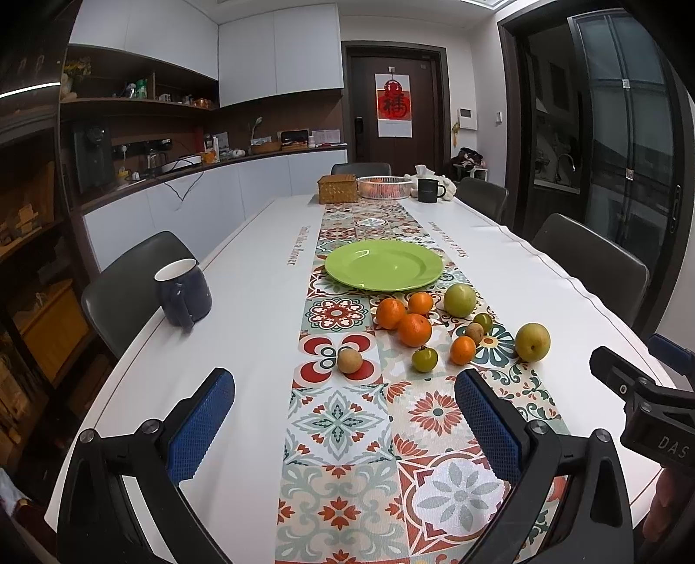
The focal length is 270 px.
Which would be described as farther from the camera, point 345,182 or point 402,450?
point 345,182

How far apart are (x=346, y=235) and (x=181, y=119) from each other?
77.96 inches

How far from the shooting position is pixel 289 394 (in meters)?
0.27

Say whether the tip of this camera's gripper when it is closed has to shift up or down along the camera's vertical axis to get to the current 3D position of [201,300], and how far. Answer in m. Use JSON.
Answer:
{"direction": "up", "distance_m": 0.027}

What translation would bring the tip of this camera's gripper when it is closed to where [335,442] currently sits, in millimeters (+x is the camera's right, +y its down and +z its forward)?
(-8, 98, 85)

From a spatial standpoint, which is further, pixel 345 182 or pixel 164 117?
pixel 164 117

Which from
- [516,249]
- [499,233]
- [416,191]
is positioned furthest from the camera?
[416,191]

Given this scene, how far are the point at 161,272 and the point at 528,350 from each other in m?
0.54

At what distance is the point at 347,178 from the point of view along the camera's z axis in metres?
1.03

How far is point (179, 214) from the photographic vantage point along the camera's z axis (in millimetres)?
1135

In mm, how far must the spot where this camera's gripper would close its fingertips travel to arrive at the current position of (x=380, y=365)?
175

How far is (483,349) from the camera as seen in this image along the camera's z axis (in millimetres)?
298

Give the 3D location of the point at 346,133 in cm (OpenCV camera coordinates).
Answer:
(1.6, -139.5, 200.2)

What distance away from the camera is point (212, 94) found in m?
1.63

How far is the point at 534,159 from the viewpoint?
1484 millimetres

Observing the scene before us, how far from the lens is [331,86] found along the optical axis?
5.150 feet

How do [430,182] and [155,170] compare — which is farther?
[155,170]

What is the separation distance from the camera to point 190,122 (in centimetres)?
163.7

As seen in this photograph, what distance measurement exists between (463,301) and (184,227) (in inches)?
53.52

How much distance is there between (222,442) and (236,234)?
68.8 centimetres

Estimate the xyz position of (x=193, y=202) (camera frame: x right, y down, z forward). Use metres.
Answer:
(-0.843, -0.517, 1.262)

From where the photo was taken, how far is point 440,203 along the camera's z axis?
1014 mm

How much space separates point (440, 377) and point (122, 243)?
3.683ft

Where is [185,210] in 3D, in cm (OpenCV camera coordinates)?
(-84.1, -44.9, 118.1)

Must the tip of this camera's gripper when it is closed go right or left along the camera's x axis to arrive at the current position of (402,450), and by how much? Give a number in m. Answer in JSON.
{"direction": "right", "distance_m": 0.051}

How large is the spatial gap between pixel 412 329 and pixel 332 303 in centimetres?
15.0

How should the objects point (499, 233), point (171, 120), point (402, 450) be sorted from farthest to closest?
point (171, 120), point (499, 233), point (402, 450)
